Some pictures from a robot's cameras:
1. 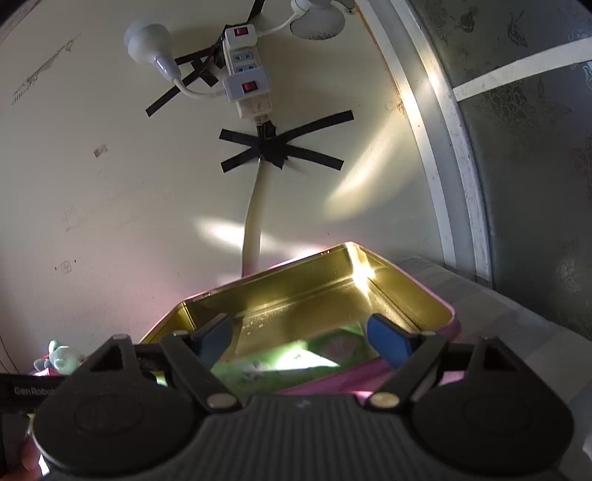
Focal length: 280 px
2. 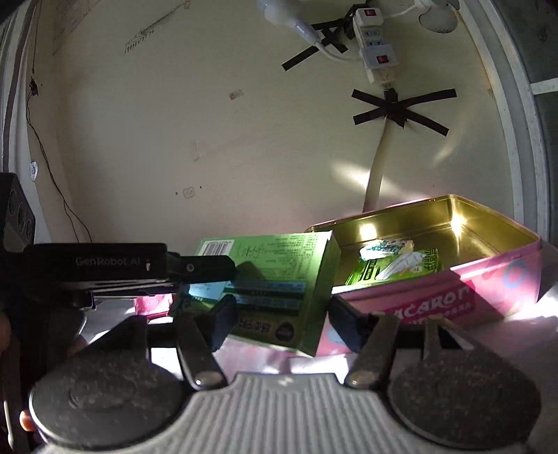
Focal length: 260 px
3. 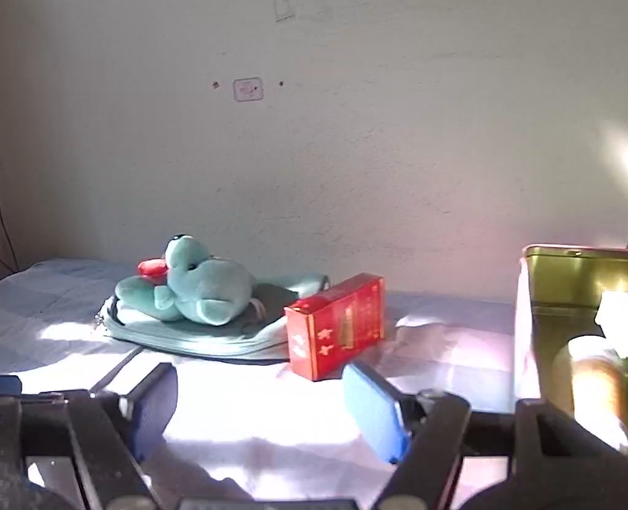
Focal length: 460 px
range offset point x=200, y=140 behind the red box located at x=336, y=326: 0.162 meters
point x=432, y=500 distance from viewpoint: 0.059 meters
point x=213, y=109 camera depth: 0.483 meters
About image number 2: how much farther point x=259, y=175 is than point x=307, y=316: 0.434 meters
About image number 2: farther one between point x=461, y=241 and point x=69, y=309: point x=461, y=241
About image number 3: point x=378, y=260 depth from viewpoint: 0.479 meters
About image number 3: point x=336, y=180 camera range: 0.464 meters
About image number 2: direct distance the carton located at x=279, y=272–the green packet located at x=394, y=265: 0.237 meters
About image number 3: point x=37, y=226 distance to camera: 0.671 meters
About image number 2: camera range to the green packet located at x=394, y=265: 0.330 meters
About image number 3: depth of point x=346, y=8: 0.392 meters
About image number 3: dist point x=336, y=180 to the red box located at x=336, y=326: 0.178 meters
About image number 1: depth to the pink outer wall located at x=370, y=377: 0.129 meters
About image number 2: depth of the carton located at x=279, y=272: 0.148 meters
